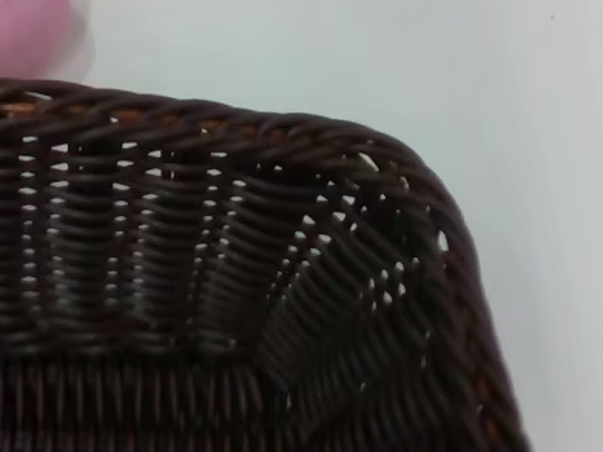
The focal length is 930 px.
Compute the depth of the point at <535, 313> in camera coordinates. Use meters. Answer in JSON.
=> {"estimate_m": 0.354}
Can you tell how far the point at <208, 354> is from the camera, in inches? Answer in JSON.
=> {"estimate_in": 12.8}
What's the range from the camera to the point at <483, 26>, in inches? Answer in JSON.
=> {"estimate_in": 16.7}
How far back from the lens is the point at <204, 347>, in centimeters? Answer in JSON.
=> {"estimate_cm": 32.6}
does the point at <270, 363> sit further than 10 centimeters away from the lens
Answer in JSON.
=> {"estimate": true}
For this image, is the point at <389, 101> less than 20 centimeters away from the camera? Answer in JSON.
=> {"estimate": false}
